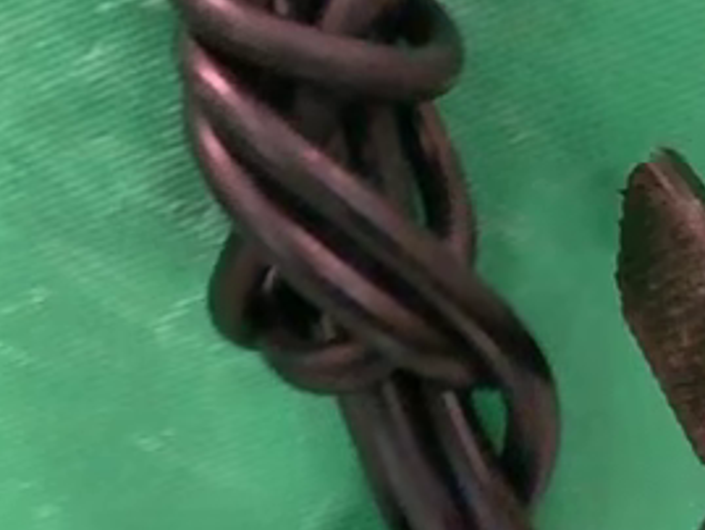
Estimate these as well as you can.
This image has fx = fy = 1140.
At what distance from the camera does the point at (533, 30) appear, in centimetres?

About 17.3 cm from the camera.

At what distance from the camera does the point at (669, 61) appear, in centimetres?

It's 17.7 cm away.

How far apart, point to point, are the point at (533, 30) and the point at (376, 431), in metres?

approx 0.064 m

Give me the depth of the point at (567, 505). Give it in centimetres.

The camera is 20.4 cm from the point at (567, 505).

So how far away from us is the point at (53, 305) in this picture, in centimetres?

The camera is 18.3 cm from the point at (53, 305).

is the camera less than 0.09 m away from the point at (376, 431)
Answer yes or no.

no

